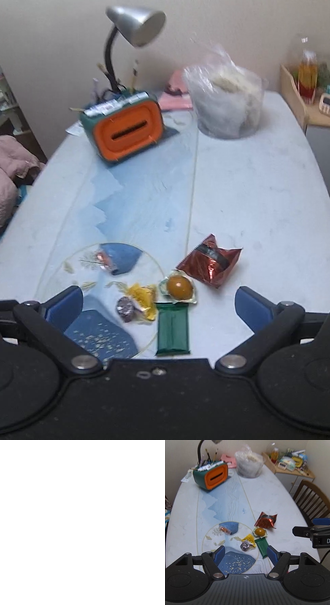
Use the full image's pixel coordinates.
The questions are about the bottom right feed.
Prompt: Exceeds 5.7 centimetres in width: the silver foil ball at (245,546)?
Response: No

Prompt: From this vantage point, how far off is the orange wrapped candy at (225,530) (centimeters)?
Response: The depth is 41.8 centimetres.

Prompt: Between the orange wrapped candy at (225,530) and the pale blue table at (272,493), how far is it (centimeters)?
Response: Around 39.3 centimetres, point to point.

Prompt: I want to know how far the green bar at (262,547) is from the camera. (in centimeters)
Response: Roughly 39.5 centimetres.

